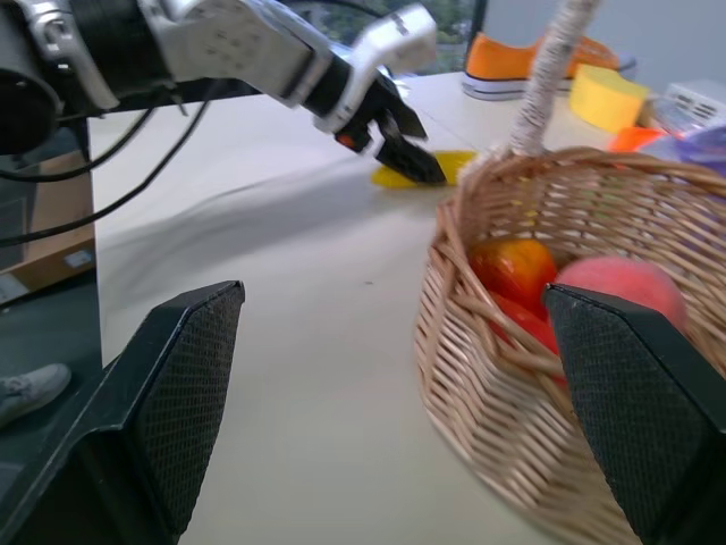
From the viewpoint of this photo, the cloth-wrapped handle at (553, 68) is 22.5 centimetres away.
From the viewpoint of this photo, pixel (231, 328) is 9.4 centimetres away.
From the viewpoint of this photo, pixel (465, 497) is 20.6 centimetres away.
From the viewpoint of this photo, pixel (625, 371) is 7.3 centimetres away.
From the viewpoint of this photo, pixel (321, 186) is 41.3 centimetres away.
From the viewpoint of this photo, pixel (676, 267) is 28.2 centimetres away.
